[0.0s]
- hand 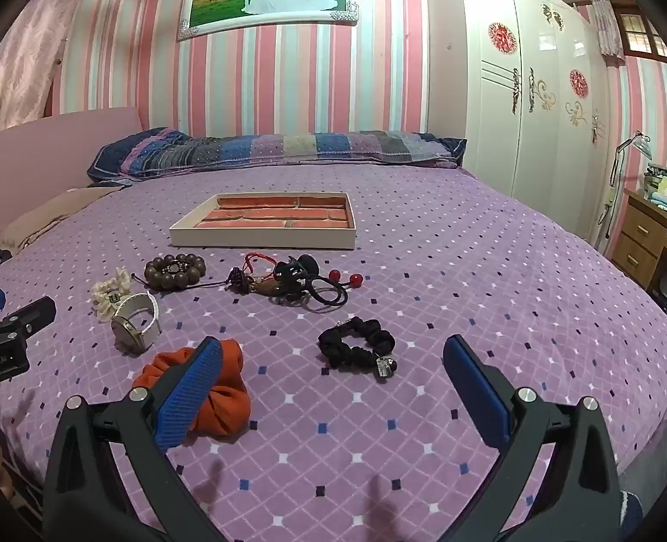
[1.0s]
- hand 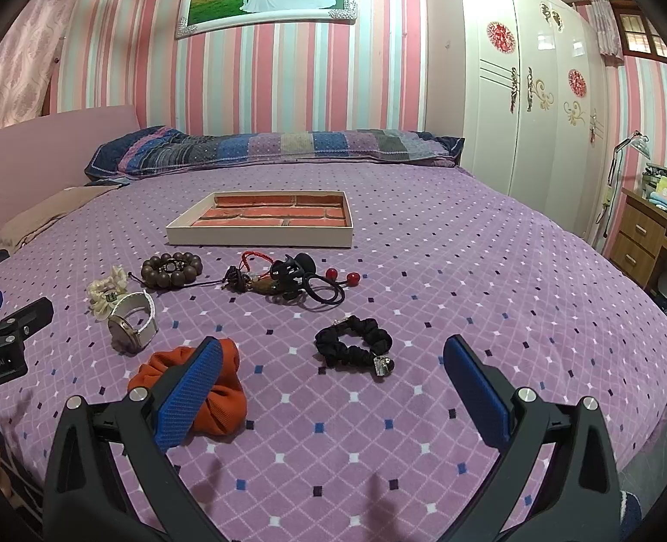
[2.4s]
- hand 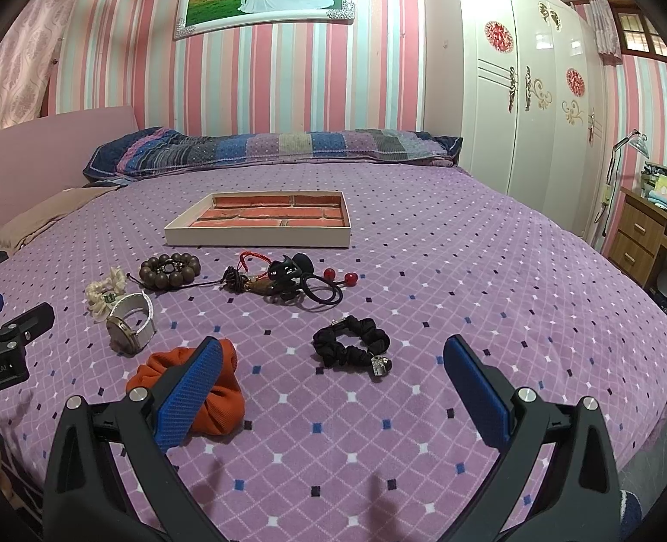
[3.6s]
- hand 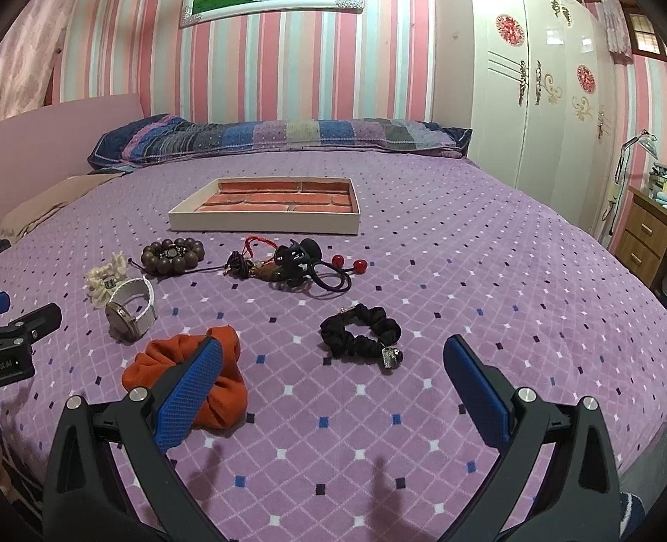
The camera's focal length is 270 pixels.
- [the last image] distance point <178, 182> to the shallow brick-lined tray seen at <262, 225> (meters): 0.557
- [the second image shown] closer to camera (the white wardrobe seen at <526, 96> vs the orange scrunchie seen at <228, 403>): orange scrunchie
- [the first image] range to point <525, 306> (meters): 0.280
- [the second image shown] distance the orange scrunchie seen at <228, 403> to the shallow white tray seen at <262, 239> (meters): 0.302
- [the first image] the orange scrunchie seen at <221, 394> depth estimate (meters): 0.166
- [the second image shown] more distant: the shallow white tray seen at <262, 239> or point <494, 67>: point <494, 67>
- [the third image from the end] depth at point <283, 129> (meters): 1.693
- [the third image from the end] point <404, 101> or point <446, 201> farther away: point <404, 101>
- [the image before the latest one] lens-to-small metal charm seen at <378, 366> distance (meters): 0.204
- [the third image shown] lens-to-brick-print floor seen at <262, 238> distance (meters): 0.420
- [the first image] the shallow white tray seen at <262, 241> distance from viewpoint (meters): 0.426
